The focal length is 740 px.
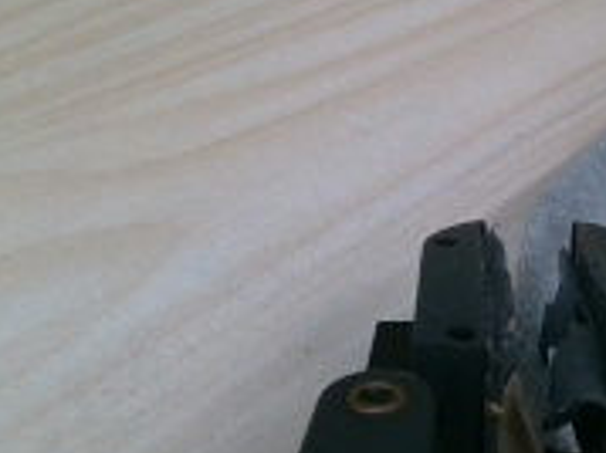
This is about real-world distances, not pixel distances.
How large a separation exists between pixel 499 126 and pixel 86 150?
79 millimetres

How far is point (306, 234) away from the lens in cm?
13.6

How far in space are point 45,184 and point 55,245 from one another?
13 millimetres

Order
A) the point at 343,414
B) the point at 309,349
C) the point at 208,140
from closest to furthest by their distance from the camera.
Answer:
the point at 343,414, the point at 309,349, the point at 208,140

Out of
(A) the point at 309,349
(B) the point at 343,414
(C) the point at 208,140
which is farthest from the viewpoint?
(C) the point at 208,140

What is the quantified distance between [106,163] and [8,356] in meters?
0.04

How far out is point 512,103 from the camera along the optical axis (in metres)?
0.15

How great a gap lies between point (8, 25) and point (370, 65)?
7.3cm

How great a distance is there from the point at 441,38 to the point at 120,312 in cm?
8.6

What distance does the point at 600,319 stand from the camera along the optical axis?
8.2 cm

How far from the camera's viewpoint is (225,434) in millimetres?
119

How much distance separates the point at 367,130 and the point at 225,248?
37 millimetres

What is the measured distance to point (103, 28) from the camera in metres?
0.16

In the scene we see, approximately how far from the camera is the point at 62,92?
0.15 m

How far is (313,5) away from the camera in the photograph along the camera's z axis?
16.5 cm

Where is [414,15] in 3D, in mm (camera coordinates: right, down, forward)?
(25, -47, 162)

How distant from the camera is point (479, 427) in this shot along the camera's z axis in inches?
2.89

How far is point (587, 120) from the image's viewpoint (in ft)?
0.48

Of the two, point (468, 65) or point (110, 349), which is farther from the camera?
point (468, 65)

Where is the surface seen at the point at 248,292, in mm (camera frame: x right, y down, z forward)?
(-9, 11, 131)

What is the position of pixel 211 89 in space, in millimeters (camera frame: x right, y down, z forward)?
(-17, -27, 154)

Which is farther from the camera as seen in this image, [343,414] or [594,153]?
[594,153]

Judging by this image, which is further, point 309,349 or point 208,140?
point 208,140
